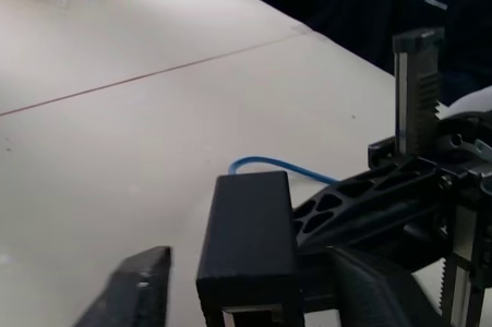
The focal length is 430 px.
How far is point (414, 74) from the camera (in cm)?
15.0
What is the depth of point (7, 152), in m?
0.256
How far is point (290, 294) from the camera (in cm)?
9.0
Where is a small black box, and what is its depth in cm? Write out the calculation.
Position in the image: (248, 287)
Endpoints: (206, 323), (302, 313)
Size in the image = sqrt((302 - 206)^2 + (323 - 313)^2) = 97 px
Physical size ≈ 2.1 cm
Depth = focal length * physical size / size in the image = 430 * 2.1 / 97 = 9.3 cm
